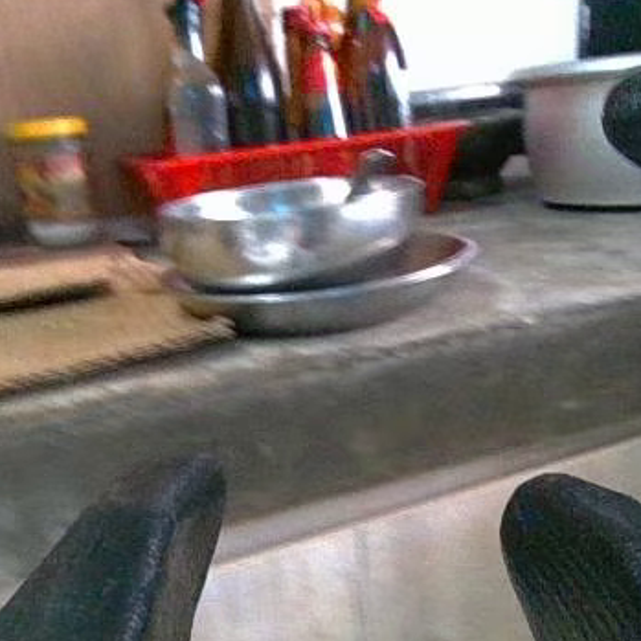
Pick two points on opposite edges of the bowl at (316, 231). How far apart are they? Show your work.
Actual size ≈ 13.3 cm
Opposite edges: (163, 248), (416, 220)
Size in the image = √((416 - 163)² + (248 - 220)²) = 255 px
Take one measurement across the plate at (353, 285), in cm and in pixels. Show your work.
Actual size ≈ 14.2 cm
Opposite edges: (191, 312), (459, 268)
Size in the image = √((459 - 191)² + (312 - 268)²) = 272 px
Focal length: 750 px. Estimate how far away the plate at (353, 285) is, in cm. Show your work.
Depth = focal length · actual size / size in the image = 750 · 14.2 / 272 = 39.2 cm
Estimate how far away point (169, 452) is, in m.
0.335
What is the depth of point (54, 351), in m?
0.390
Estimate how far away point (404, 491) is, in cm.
39.3
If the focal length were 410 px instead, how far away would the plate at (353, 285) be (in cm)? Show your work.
Depth = focal length · actual size / size in the image = 410 · 14.2 / 272 = 21.4 cm
